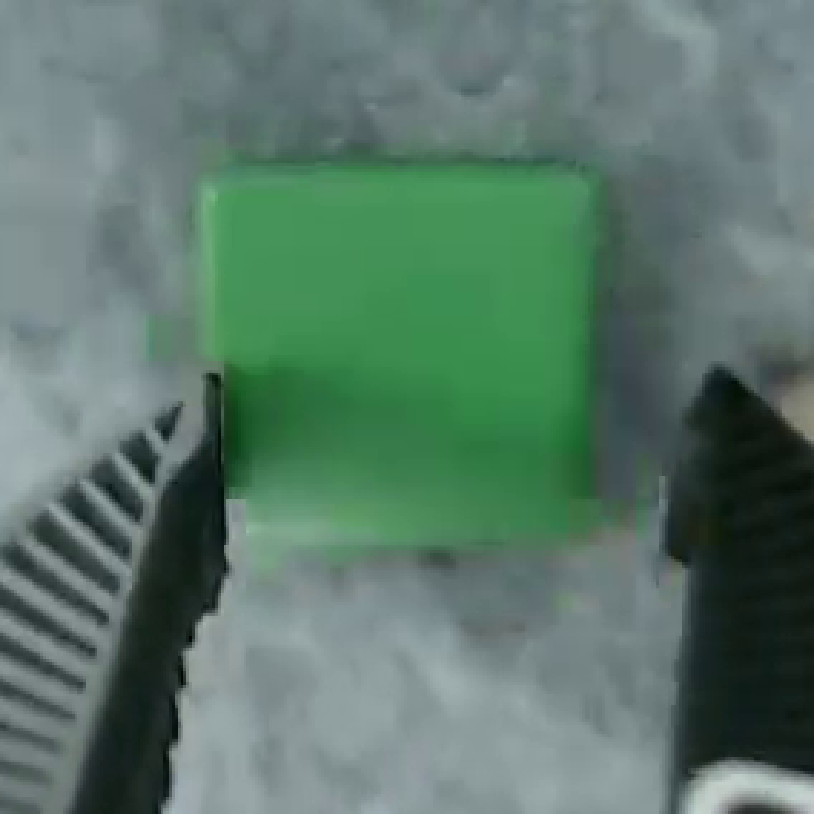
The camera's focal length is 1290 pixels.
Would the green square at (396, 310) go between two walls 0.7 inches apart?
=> No
